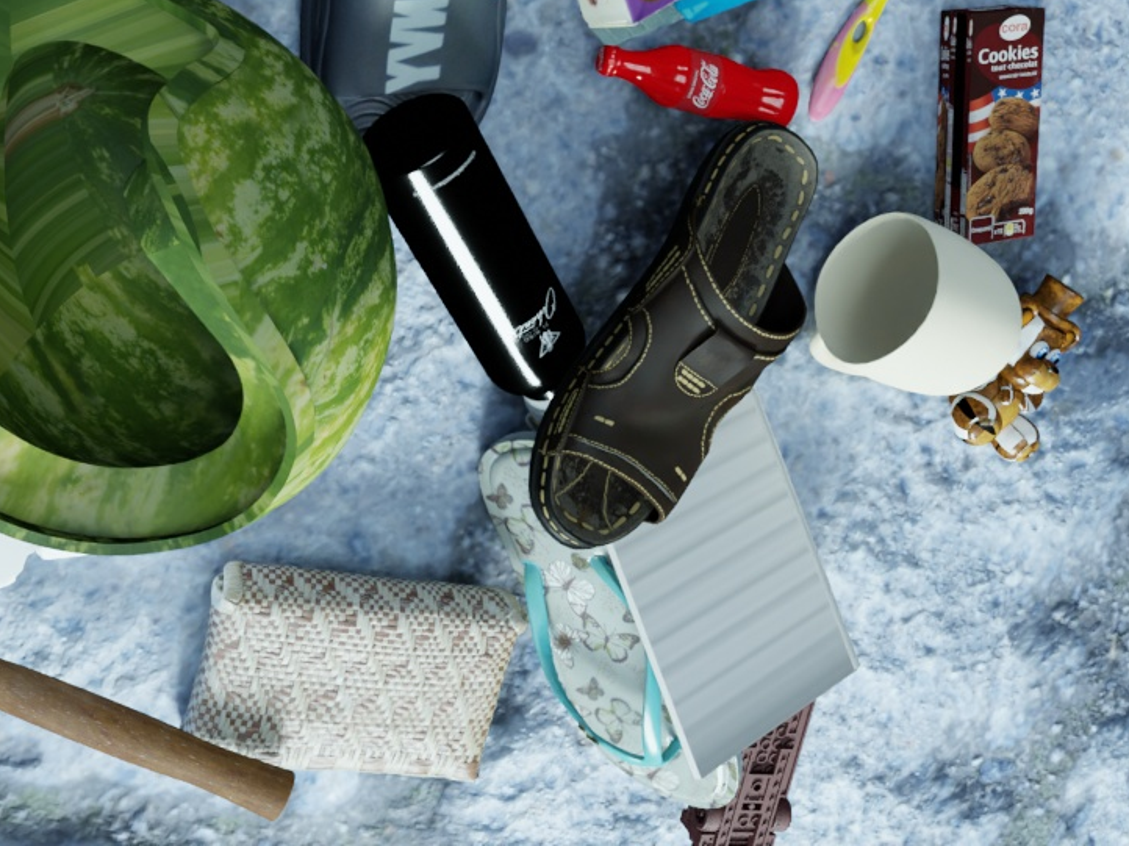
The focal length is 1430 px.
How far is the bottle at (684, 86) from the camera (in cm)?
81.1
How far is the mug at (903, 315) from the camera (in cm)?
87.0
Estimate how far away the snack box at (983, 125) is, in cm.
88.2
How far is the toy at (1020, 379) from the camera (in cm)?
91.4
